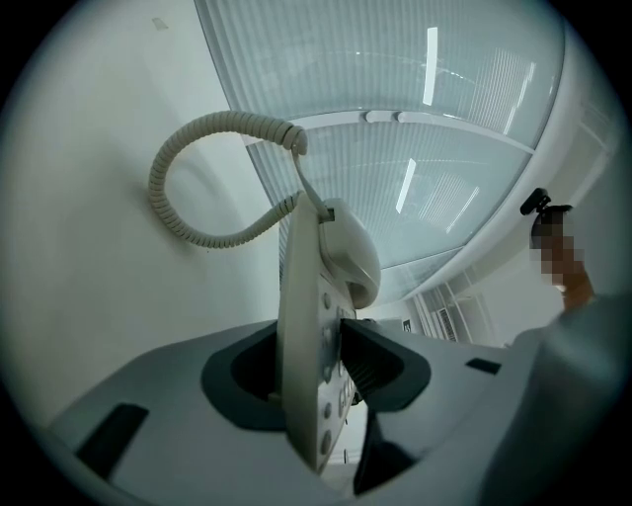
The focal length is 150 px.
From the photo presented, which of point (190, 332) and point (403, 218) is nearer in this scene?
point (190, 332)

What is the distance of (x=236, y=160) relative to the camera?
0.870 feet

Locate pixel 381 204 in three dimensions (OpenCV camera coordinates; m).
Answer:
(0.288, -0.211, 0.610)

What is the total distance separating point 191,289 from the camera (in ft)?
0.438

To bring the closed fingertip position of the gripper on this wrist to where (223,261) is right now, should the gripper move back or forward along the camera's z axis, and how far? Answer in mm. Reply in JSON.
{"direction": "forward", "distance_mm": 91}

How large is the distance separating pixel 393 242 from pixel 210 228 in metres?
0.946

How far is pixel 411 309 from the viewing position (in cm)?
276.8

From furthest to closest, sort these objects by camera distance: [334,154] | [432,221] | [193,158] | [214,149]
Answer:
[432,221] > [334,154] > [214,149] > [193,158]

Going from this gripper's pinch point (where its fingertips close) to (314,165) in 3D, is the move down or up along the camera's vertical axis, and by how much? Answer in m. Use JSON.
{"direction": "up", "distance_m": 0.328}

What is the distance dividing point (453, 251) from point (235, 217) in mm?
1787

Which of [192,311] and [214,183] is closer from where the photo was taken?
[192,311]

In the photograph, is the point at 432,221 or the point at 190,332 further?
the point at 432,221

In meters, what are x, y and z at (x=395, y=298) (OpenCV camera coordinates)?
(1.493, 0.890, 2.552)

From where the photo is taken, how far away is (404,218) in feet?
2.333

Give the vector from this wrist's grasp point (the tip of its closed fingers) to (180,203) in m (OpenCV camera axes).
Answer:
(-0.163, -0.109, 0.021)

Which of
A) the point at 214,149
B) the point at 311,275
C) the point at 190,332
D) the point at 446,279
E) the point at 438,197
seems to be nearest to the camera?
the point at 311,275

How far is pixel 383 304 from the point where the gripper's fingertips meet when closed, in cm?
320.6

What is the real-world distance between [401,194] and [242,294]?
2.249 feet

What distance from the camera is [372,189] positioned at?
0.541 meters

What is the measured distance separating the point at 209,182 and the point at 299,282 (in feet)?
0.722

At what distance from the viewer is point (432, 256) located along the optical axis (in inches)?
45.96

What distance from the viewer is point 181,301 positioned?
11.7 cm

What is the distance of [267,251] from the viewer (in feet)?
1.206

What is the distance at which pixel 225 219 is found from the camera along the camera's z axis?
22.0 centimetres

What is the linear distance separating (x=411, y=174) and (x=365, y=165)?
0.213 meters

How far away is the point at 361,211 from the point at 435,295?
3.121 metres

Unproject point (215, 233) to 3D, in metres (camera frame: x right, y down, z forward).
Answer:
(-0.145, -0.026, 0.191)
